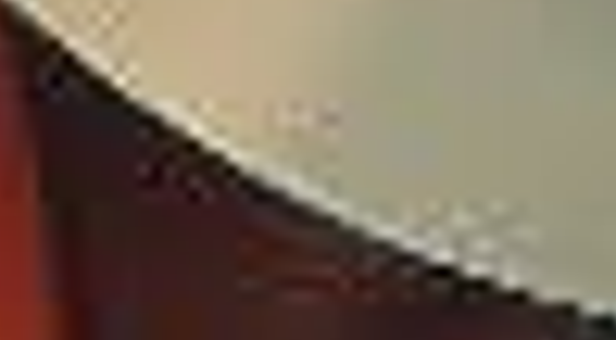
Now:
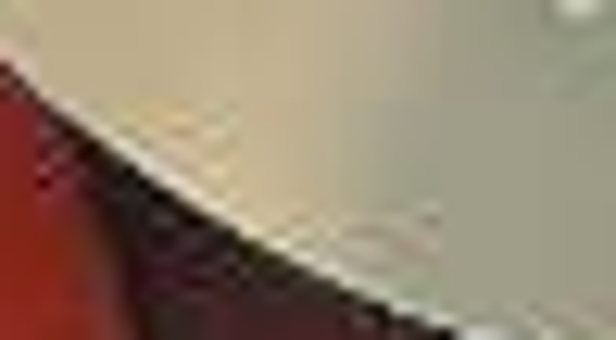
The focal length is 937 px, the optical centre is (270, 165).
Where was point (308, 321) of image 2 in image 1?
[222, 233]
